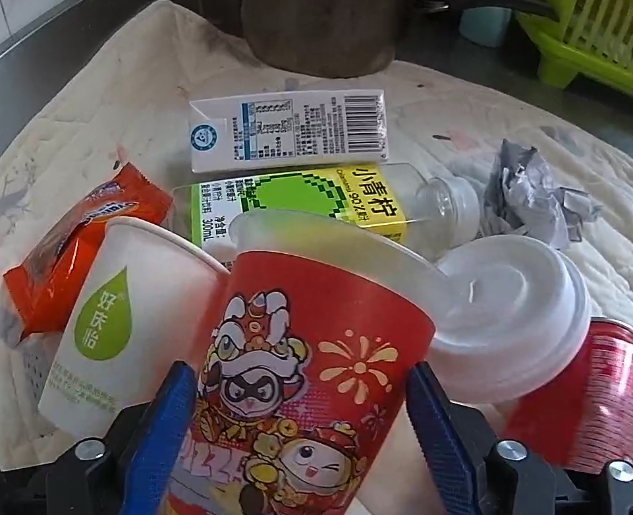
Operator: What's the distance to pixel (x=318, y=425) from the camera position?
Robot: 97 mm
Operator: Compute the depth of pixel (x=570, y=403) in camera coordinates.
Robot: 126 mm
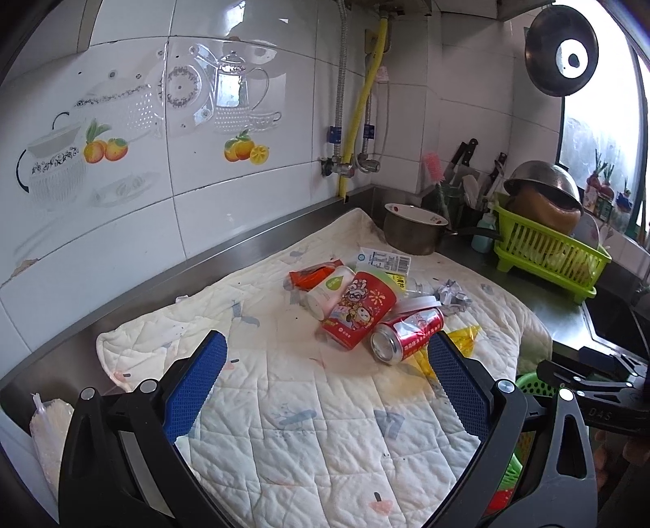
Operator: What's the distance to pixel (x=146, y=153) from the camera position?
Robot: 243 mm
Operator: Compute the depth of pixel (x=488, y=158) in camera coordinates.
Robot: 718 mm
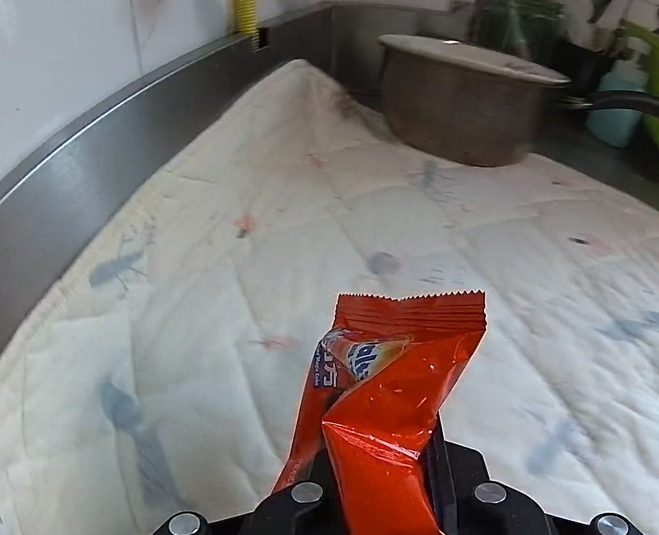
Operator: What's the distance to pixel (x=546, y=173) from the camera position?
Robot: 337 mm
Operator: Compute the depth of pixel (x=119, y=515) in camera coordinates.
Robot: 144 mm
